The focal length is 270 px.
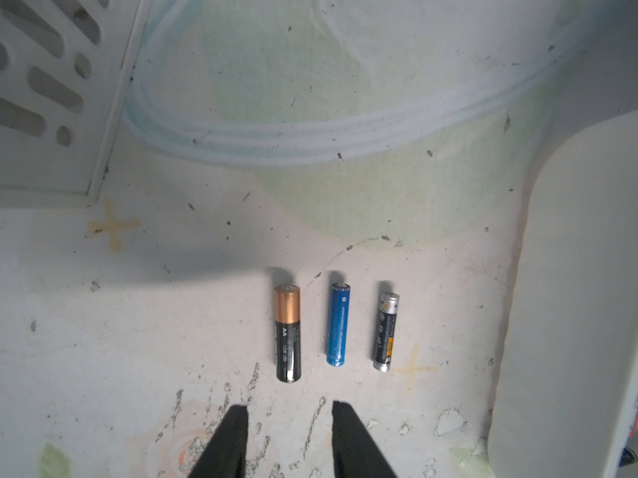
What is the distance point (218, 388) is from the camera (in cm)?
14.5

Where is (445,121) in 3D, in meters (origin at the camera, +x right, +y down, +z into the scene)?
(0.066, -0.058, 0.153)

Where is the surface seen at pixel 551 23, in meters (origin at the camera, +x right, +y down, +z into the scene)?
(0.119, -0.105, 0.159)

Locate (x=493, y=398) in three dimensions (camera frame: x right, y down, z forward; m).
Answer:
(0.115, 0.099, 0.187)

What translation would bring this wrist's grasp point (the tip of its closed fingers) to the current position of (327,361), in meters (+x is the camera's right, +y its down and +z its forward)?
(0.015, 0.011, 0.060)

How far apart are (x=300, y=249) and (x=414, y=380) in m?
0.11

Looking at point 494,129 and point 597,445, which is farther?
point 494,129

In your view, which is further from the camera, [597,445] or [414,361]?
[414,361]

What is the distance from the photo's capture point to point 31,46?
0.228 feet

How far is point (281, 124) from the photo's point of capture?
0.14 meters

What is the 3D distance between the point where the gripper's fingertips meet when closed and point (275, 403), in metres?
0.07

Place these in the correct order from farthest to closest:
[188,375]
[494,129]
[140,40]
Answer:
[494,129]
[188,375]
[140,40]

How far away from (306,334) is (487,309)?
11.4 centimetres

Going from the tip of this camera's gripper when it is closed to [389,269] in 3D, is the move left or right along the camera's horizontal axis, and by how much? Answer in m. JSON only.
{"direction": "right", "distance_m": 0.050}

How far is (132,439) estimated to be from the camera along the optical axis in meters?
0.14

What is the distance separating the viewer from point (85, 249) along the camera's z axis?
0.12 metres

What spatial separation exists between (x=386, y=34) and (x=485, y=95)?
6.2 cm

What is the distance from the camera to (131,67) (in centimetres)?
11.5

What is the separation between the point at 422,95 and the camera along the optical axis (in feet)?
0.49

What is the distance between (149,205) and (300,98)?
0.09 metres

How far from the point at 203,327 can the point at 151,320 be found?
27mm

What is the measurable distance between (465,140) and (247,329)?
0.506 ft

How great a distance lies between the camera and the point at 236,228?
0.14m

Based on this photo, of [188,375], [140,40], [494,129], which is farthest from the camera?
[494,129]

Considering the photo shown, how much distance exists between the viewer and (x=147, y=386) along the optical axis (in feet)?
0.45

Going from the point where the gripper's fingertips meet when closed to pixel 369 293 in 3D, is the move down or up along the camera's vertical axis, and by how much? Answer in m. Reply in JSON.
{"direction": "up", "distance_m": 0.025}
